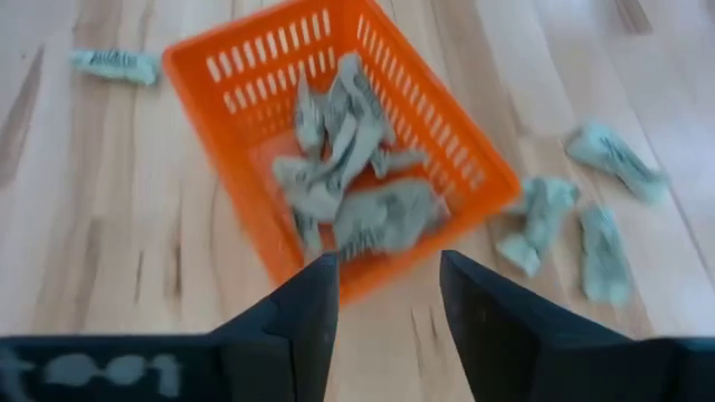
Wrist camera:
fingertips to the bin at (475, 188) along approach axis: 76 mm
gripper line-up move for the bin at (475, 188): right: 47 mm; up: 2 mm
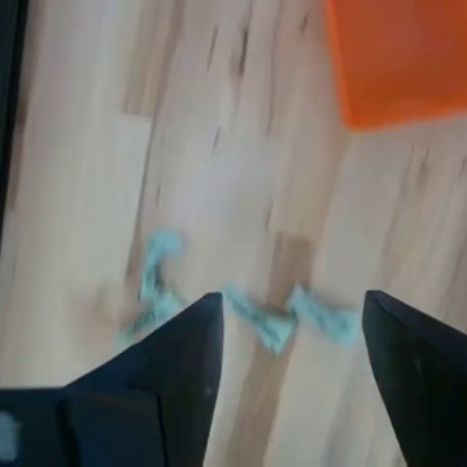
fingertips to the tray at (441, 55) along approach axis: 196 mm
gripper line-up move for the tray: right: 106 mm; up: 75 mm
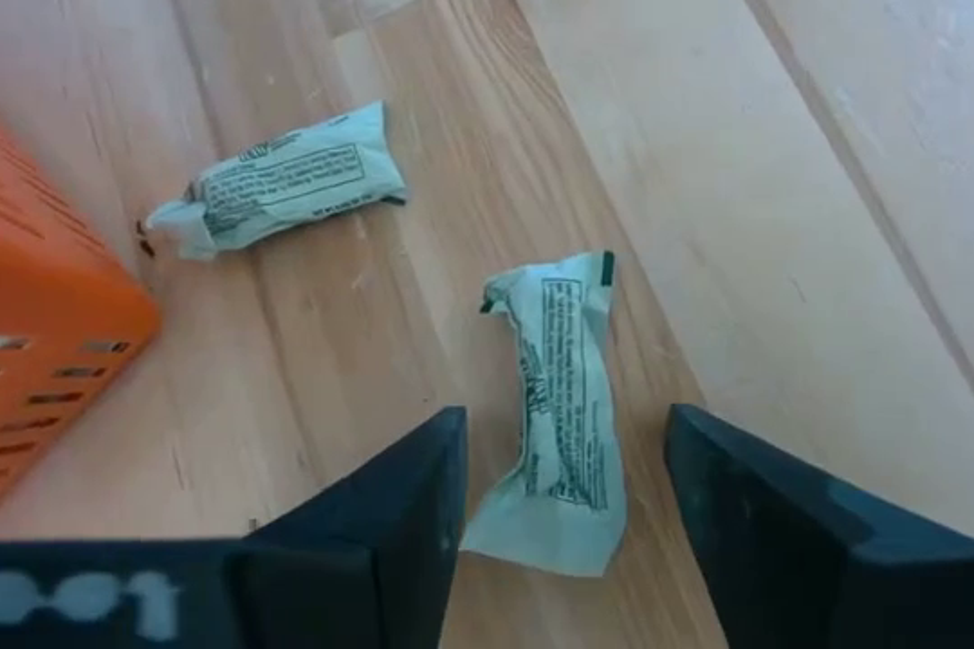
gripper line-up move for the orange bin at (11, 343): left: 94 mm; up: 21 mm
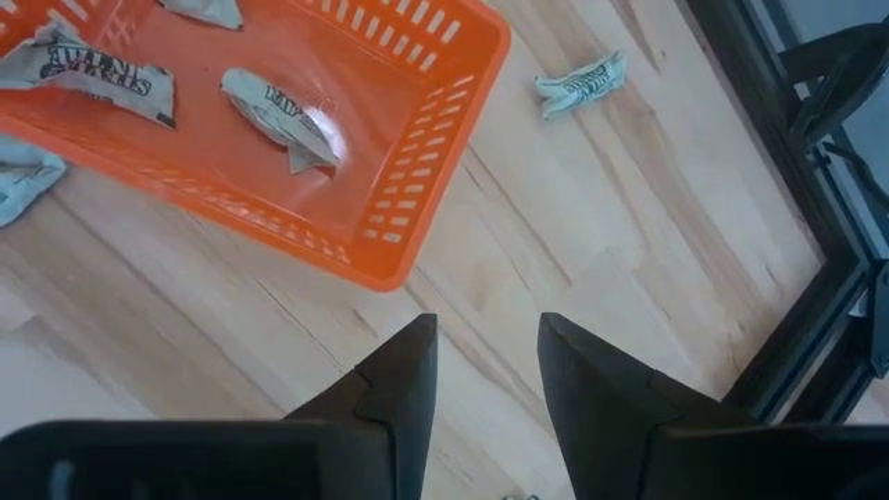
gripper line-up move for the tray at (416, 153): left: 24 mm; up: 27 mm
